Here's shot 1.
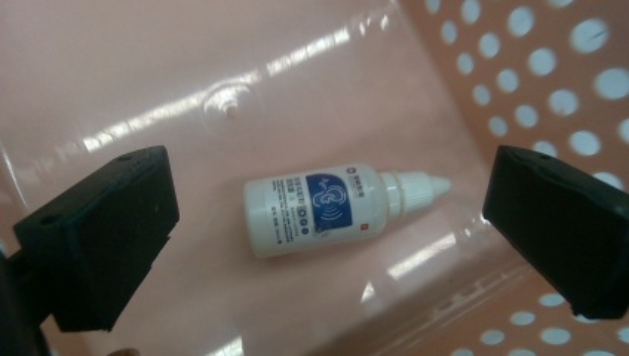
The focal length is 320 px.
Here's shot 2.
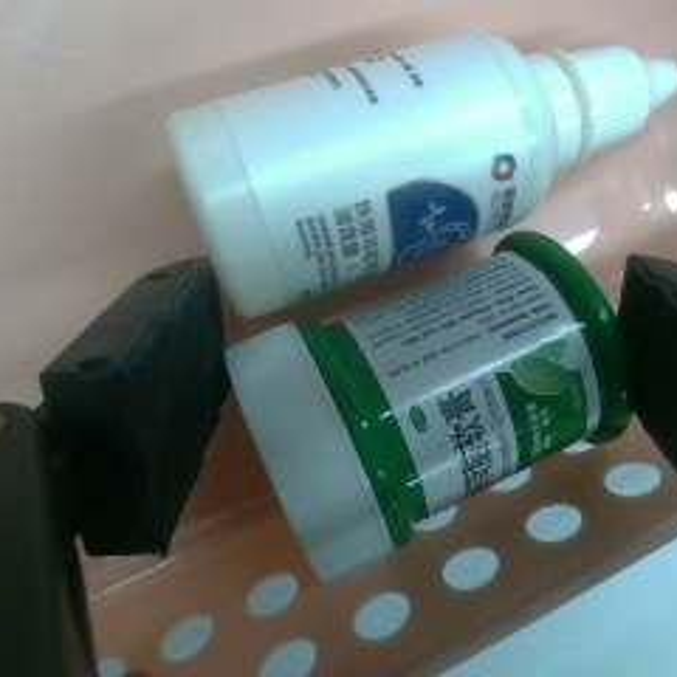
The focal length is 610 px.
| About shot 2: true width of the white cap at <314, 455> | 1.2 cm |
